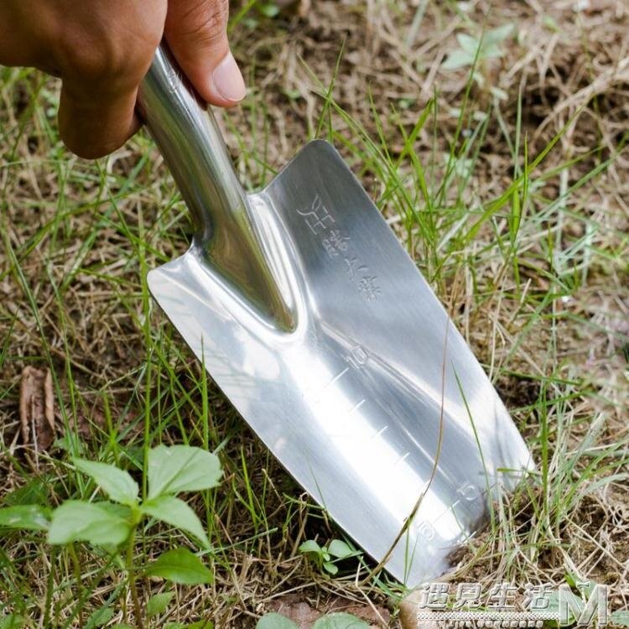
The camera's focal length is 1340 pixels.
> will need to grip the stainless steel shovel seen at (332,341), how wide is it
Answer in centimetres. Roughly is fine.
8 cm
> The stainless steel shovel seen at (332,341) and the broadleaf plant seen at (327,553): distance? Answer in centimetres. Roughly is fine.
8 cm
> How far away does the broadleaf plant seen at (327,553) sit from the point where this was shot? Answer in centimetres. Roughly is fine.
42 cm
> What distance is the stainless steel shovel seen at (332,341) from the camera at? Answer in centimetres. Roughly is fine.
46 cm
